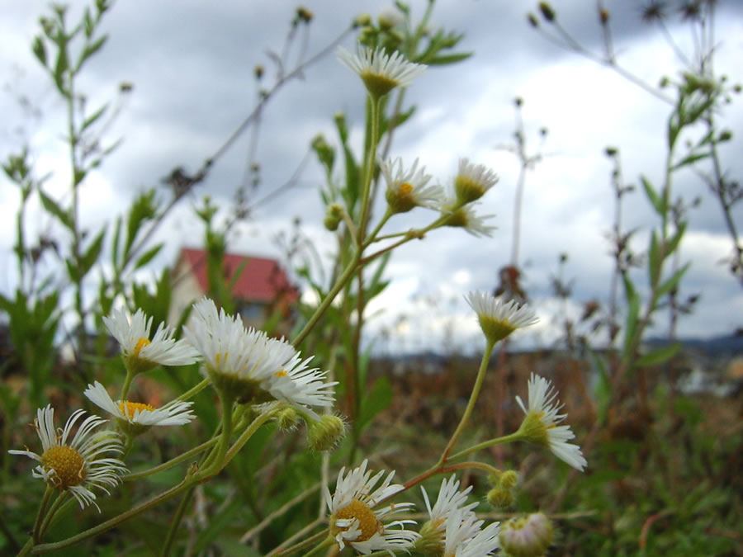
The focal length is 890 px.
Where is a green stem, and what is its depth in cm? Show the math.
Pixel: (370, 167)
Edges: (362, 243), (378, 96)
Size in the image = √((378 − 362)² + (243 − 96)²) = 148 px
Real size ≈ 3.8 cm
Distance from the camera = focal length × real size ÷ size in the image = 890 × 3.8 ÷ 148 = 22.9 cm
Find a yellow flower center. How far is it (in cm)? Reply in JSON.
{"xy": [362, 519], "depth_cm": 20.0}
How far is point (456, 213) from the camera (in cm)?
23.6
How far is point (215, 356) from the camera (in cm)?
18.8
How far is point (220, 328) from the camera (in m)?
0.191
